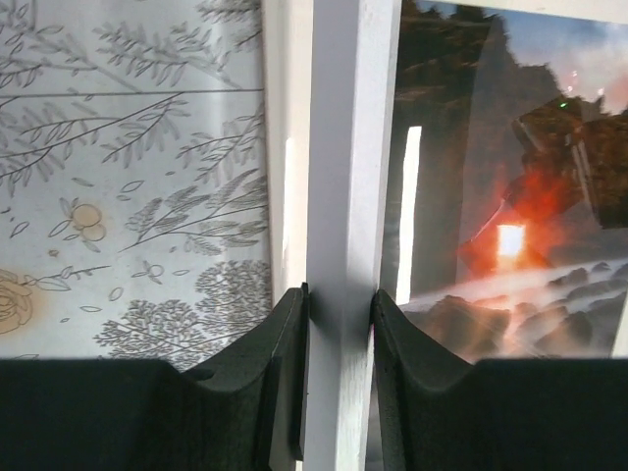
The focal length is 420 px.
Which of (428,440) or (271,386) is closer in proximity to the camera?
(428,440)

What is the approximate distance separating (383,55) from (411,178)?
115mm

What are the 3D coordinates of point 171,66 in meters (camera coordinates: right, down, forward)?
(-0.057, -0.068, 0.176)

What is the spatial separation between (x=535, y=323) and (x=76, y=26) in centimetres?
31.2

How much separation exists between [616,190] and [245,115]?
257 mm

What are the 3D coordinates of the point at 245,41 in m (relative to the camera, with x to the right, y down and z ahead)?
(-0.028, -0.082, 0.181)

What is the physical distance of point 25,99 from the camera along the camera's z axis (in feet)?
0.541

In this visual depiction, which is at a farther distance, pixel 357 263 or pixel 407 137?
pixel 407 137

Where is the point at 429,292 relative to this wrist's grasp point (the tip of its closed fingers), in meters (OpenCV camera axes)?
(0.060, 0.014, 0.102)

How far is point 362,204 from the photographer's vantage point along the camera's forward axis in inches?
4.84

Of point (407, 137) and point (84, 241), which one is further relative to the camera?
point (407, 137)

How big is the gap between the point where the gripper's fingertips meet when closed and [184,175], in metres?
0.091

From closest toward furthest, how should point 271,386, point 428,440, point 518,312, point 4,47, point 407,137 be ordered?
point 428,440
point 271,386
point 4,47
point 407,137
point 518,312

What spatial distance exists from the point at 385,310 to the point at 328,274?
2.3 centimetres

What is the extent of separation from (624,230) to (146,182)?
0.319 m

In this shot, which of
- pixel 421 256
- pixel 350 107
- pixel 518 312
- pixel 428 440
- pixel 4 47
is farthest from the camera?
pixel 518 312

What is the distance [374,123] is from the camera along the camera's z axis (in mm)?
118

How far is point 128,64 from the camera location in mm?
171

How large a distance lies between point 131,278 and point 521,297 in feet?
0.786

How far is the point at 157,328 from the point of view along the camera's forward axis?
20.7cm

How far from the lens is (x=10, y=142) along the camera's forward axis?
16.8cm

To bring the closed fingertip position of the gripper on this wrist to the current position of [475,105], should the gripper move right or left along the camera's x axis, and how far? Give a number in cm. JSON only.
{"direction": "right", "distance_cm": 7.7}

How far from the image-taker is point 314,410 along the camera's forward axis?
146 mm

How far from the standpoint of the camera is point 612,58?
241 mm

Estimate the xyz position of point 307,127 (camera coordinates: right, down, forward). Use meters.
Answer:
(-0.003, -0.051, 0.200)

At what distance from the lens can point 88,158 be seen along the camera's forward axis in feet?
0.580

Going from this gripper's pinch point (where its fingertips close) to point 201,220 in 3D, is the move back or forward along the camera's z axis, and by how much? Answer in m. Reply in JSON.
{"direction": "forward", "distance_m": 0.049}
